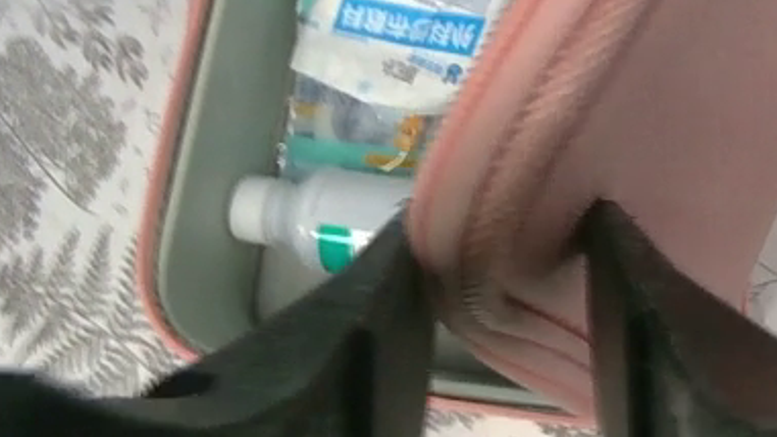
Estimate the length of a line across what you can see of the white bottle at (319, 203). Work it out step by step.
Actual size ≈ 4.1 cm
Endpoints: (312, 266), (324, 169)
Size in the image = √((324 − 312)² + (266 − 169)²) = 98 px
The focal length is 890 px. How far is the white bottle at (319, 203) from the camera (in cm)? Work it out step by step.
Distance = focal length × actual size / size in the image = 890 × 4.1 / 98 = 37.2 cm
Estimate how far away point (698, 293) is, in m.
0.102
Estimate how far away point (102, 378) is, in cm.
41.3
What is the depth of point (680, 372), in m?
0.078
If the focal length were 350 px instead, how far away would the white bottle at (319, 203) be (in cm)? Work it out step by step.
Distance = focal length × actual size / size in the image = 350 × 4.1 / 98 = 14.6 cm
